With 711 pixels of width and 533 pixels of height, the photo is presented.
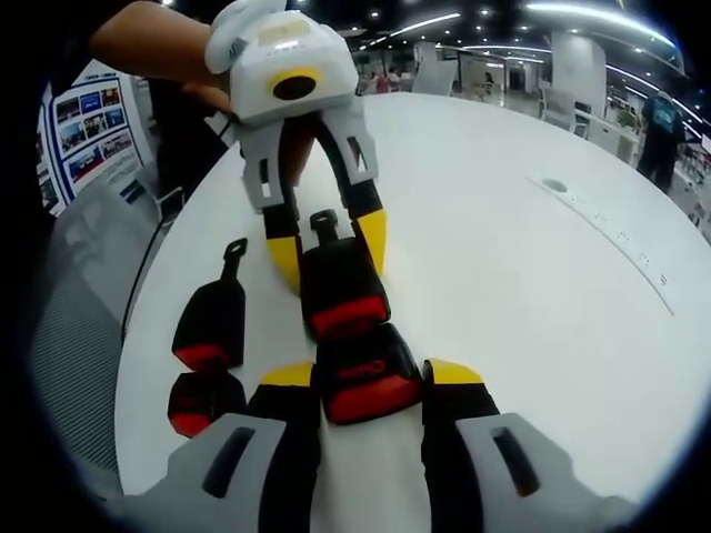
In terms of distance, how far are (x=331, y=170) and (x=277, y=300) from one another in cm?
25.1

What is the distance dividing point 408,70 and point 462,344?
535.0cm

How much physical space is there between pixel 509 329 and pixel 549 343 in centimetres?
3.3

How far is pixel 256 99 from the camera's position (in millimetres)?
94

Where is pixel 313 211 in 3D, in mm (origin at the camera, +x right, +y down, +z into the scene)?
(-55, -61, 267)

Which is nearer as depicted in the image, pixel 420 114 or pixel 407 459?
pixel 407 459

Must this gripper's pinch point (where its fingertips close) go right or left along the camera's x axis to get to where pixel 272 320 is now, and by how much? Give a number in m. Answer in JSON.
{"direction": "left", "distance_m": 0.071}

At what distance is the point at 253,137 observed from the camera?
0.13m

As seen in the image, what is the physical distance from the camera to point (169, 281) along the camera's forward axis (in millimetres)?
227

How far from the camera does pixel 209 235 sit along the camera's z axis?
284 millimetres

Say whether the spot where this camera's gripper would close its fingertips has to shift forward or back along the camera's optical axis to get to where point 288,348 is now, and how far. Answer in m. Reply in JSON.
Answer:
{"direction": "forward", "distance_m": 0.021}

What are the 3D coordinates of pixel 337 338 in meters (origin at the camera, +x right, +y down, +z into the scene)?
(-0.013, 0.041, 0.125)

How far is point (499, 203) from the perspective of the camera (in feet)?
0.73

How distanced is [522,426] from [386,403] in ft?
0.21

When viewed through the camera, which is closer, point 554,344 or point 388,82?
point 554,344

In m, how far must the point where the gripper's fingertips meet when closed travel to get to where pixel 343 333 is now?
0.03

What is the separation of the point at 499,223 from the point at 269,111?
214mm

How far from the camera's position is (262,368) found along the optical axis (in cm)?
13.7

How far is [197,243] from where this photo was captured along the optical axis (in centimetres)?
27.6

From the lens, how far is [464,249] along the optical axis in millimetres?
183

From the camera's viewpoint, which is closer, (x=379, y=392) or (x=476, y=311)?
(x=379, y=392)

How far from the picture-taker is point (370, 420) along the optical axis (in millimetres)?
106

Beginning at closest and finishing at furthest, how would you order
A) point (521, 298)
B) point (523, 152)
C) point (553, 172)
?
point (521, 298)
point (553, 172)
point (523, 152)

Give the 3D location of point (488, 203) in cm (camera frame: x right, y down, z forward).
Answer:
(13.9, -6.6, 22.4)

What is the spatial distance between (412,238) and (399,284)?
5.4 centimetres

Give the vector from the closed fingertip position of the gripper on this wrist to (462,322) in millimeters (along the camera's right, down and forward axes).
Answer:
(61, -24, 13)

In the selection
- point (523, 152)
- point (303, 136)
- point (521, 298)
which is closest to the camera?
point (521, 298)
